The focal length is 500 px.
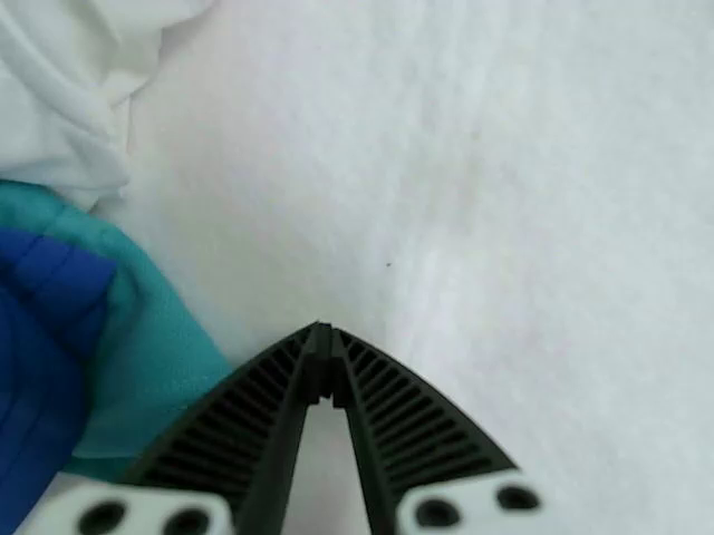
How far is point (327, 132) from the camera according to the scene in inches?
5.28

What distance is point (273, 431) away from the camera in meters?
0.09

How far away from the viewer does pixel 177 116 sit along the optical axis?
14.3cm

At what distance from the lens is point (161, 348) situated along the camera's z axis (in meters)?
0.14

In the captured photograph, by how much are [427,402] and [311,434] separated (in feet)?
0.17

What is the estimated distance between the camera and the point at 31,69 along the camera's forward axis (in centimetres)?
10.2

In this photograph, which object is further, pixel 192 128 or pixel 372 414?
pixel 192 128

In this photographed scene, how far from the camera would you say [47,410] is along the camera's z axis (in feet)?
0.42

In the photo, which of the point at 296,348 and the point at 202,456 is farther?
the point at 296,348

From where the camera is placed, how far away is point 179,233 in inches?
5.70

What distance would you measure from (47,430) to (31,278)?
0.04m

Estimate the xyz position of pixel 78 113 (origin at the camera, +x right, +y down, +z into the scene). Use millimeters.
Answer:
(-61, -34, 112)

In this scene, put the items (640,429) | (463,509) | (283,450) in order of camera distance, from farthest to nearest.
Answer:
(640,429) → (283,450) → (463,509)

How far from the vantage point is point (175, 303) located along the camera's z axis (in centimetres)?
14.1

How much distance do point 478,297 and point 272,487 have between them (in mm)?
68

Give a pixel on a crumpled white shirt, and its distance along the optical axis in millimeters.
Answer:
(78,89), 109 millimeters

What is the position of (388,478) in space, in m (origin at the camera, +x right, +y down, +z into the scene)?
(0.005, 0.034, 0.082)

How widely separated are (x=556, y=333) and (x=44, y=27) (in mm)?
131
